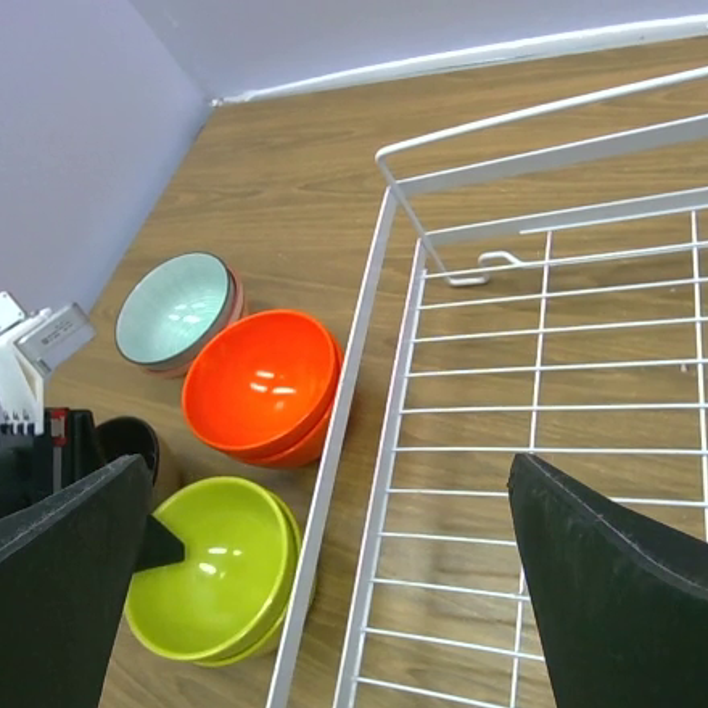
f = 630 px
Only counting the approach direction, the lime-green bowl at (203, 607) is forward of the fingertip plane by 7.7 cm.
In the gripper's forward direction, the gap from the tips to the pale blue bowl at (184, 296) measures 34.4 cm.
I need to move sideways to line up with the orange bowl at (259, 385), and the move is 6.0 cm left.
In the photo, the lime-green bowl at (203, 607) is found to the left of the gripper.
